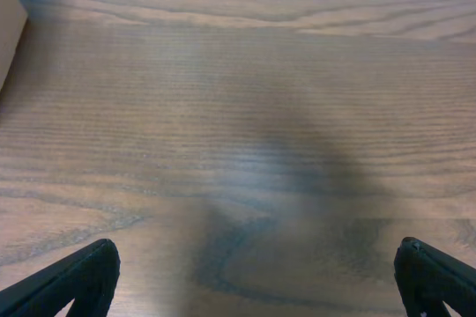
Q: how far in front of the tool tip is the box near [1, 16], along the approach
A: ~0.178 m
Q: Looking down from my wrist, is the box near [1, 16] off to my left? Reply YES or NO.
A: YES
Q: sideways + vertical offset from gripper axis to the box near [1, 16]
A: 0.202 m to the left, then 0.080 m up
